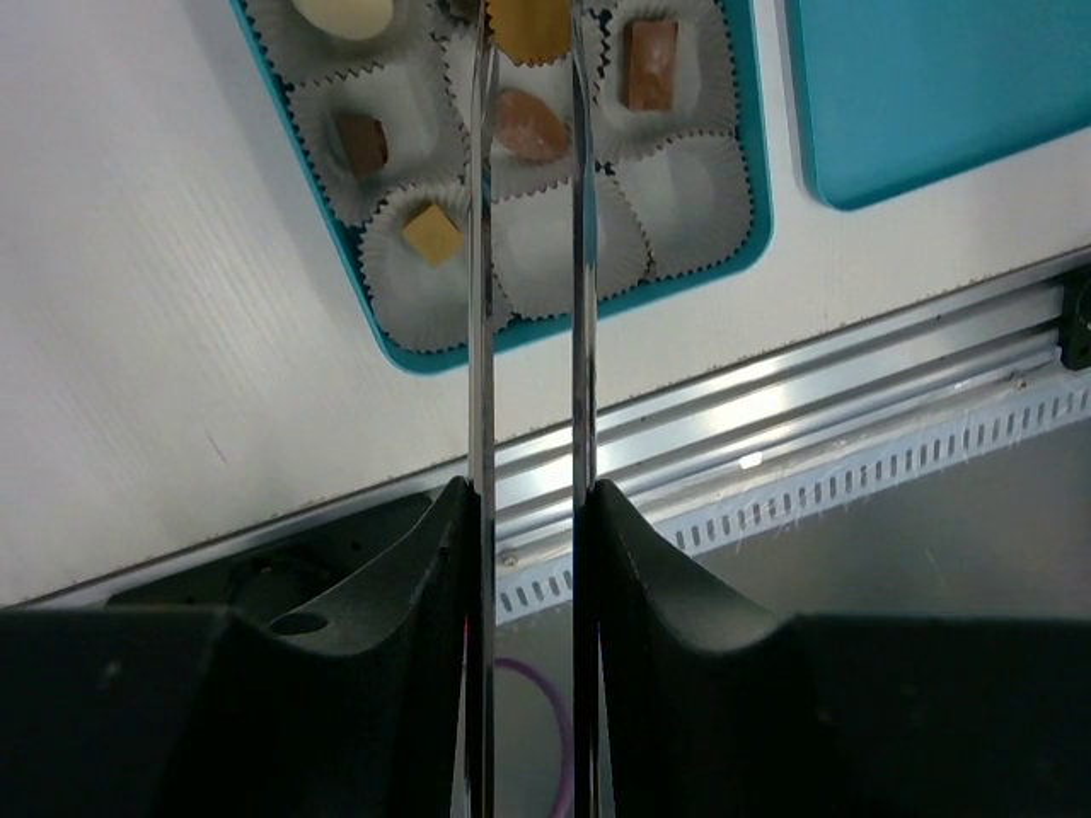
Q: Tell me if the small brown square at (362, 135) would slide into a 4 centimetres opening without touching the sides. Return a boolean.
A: true
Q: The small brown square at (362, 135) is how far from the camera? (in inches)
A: 11.0
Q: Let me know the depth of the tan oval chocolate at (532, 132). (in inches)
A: 11.6
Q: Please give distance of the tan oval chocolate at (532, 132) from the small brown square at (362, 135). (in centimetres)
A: 7.3
